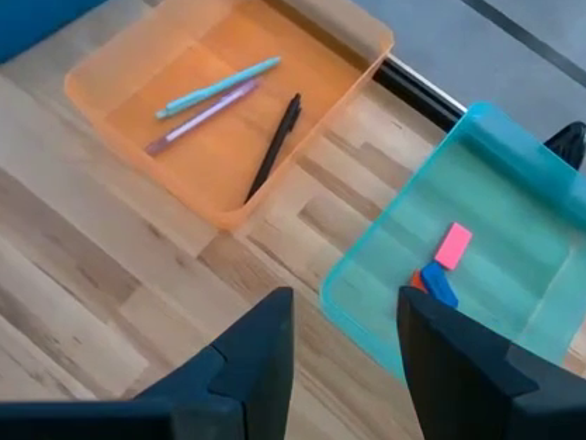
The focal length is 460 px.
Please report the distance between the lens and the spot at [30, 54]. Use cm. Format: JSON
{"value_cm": 46.1}
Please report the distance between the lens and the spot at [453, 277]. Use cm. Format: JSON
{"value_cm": 43.4}
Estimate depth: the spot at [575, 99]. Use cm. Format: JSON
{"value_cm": 170.5}
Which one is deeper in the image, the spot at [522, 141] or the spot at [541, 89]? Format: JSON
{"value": "spot at [541, 89]"}
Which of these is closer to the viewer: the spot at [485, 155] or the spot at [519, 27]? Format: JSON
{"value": "spot at [485, 155]"}
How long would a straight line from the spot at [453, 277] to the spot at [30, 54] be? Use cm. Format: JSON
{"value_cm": 47.1}
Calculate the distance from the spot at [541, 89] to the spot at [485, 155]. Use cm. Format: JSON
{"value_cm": 149.3}
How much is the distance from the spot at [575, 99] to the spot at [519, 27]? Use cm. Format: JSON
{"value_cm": 37.0}
